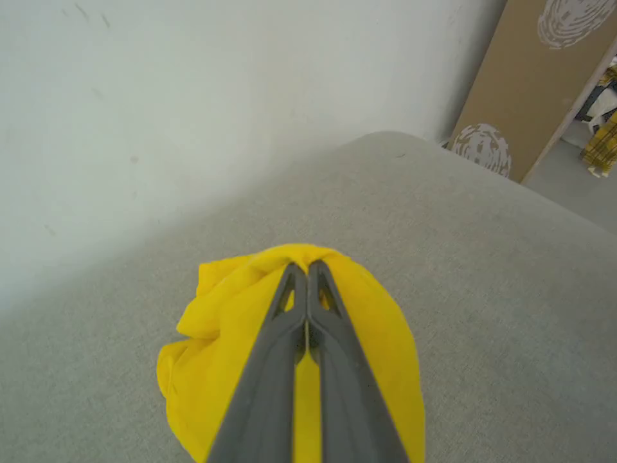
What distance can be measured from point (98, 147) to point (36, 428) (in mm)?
274

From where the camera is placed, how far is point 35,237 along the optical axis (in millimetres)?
374

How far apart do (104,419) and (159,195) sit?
289mm

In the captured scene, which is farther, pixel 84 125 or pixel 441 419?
pixel 84 125

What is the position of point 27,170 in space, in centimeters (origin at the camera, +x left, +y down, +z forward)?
(29.5, -6.4, 32.7)

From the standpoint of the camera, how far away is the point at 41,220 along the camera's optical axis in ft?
1.204

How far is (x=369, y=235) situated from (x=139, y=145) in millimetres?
300

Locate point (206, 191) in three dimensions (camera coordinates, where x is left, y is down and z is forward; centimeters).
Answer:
(15.7, -6.1, 49.0)

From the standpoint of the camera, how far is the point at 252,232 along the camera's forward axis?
0.386 meters

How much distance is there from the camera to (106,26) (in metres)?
0.293

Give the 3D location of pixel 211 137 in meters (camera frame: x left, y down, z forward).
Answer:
(0.135, -0.129, 0.438)

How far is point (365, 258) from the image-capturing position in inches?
13.91

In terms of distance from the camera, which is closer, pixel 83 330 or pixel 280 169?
pixel 83 330

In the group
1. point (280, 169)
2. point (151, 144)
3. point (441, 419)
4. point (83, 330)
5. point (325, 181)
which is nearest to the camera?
point (441, 419)

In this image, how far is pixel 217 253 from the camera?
1.181 feet

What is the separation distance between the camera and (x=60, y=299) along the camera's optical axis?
319mm

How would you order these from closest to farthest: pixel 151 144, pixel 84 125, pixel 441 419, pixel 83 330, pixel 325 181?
pixel 441 419 < pixel 83 330 < pixel 84 125 < pixel 151 144 < pixel 325 181

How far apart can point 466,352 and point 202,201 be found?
1.335ft

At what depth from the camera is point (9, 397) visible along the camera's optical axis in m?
0.244

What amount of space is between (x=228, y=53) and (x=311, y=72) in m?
0.141

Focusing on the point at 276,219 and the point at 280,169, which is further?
the point at 280,169

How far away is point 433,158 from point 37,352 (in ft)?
1.885

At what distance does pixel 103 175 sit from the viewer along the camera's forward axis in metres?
0.380
